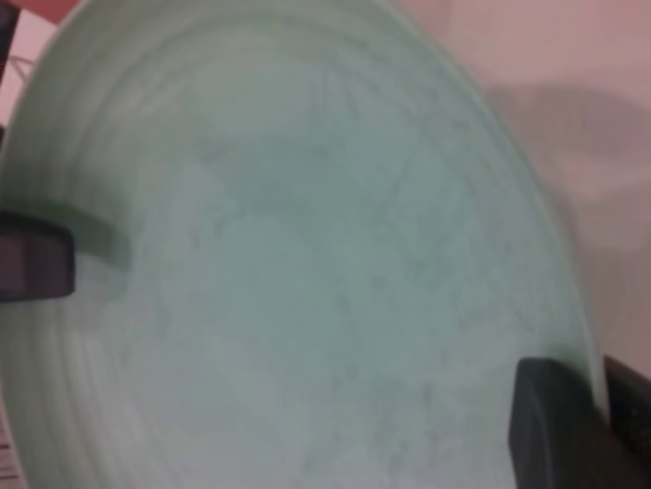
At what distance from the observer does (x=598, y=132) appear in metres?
0.242

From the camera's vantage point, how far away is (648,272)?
224 mm

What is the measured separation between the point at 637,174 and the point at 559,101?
0.151ft

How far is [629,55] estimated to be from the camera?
23.7 centimetres

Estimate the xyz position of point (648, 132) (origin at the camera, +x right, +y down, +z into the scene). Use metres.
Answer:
(0.120, -0.043, 0.228)

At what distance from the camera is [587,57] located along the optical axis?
0.819 ft

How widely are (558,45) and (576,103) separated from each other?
27mm

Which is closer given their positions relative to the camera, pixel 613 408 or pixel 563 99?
pixel 613 408

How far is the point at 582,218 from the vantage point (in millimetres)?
243

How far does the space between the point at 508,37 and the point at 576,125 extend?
0.057m

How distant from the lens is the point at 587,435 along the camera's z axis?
0.095 meters

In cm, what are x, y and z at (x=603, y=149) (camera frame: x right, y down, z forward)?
(10.9, -3.9, 24.0)

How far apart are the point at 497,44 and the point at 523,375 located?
0.677ft

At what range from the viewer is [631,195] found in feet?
0.755

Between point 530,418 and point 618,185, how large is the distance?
158 millimetres

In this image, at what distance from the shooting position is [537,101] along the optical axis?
0.862 feet

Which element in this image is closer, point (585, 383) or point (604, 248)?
point (585, 383)

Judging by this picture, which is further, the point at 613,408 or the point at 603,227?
the point at 603,227

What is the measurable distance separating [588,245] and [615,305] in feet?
0.082

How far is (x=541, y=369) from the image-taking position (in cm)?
11.7

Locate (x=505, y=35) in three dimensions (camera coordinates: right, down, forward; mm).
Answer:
(83, -96, 280)
